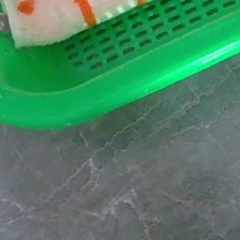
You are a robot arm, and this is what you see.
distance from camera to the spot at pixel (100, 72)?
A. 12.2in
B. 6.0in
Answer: A
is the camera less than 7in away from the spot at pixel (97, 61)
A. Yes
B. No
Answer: B
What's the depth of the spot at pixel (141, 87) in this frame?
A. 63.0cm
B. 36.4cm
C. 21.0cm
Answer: C
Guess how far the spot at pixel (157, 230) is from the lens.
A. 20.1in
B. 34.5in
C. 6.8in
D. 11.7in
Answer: D
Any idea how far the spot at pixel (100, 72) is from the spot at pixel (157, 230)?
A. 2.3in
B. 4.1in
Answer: B
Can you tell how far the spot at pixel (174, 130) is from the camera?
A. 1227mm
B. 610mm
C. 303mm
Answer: C
